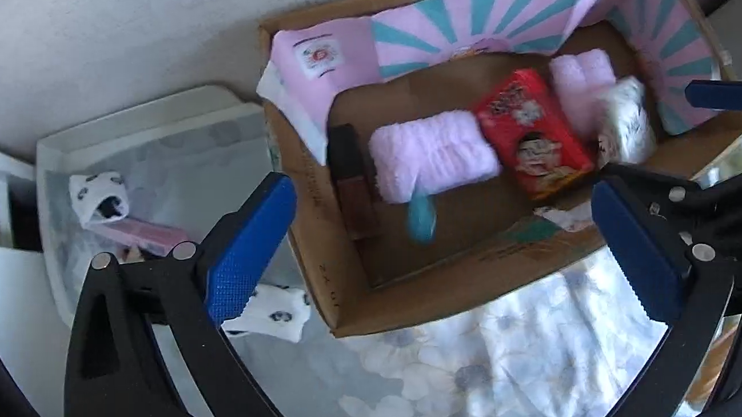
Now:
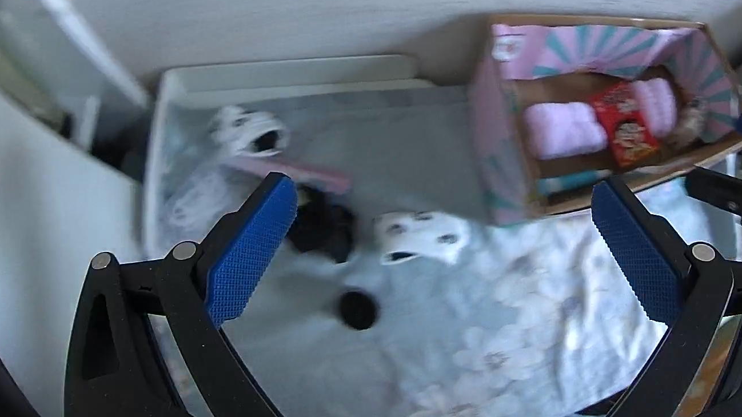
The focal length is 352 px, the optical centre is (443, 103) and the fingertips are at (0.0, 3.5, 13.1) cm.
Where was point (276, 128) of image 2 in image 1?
[112, 193]
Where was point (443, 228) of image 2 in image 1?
[274, 304]
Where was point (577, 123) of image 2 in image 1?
[450, 147]
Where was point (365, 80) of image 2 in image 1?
[192, 116]
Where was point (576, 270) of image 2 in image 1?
[473, 335]
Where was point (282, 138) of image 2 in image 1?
[121, 202]
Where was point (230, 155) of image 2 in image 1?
[85, 226]
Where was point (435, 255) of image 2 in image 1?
[272, 333]
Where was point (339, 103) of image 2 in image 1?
[171, 149]
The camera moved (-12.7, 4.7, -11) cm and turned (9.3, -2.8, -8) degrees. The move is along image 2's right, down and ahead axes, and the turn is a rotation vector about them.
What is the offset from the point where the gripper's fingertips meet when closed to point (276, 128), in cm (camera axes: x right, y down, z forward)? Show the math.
Same point in image 1: (112, 193)
Lens distortion: too large to triangulate
Estimated depth: about 30.5 cm
Right of the camera: about -15.7 cm
Down from the camera: about 2.3 cm
From the fingertips = (right, down, depth) - fingertips = (-15.7, 2.3, 30.5) - (0.0, 3.5, 13.1) = (-15.7, -1.2, 17.4) cm
Would closing now pinch that exact spot? no
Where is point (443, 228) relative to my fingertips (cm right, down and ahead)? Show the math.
Same point in image 1: (274, 304)
Lens distortion: too large to triangulate
Estimated depth: about 29.9 cm
Right of the camera: about 0.0 cm
Down from the camera: about 11.1 cm
From the fingertips = (right, down, depth) - fingertips = (0.0, 11.1, 29.9) - (0.0, 3.5, 13.1) = (0.0, 7.6, 16.8) cm
Would closing now pinch that exact spot? no
